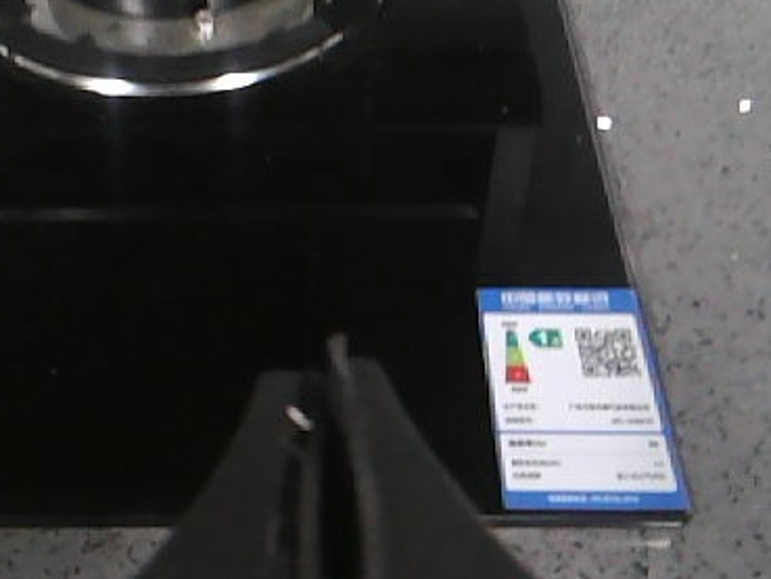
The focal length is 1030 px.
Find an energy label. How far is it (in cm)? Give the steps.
Location: (581, 402)
Opposite edges: (492, 415), (662, 393)
Size in the image = sqrt((662 - 492)^2 + (415 - 393)^2) = 171 px
Real size: about 4.7 cm
Depth = focal length * real size / size in the image = 1030 * 4.7 / 171 = 28.3 cm
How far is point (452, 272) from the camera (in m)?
0.308
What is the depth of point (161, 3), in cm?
36.7
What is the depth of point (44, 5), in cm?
38.1
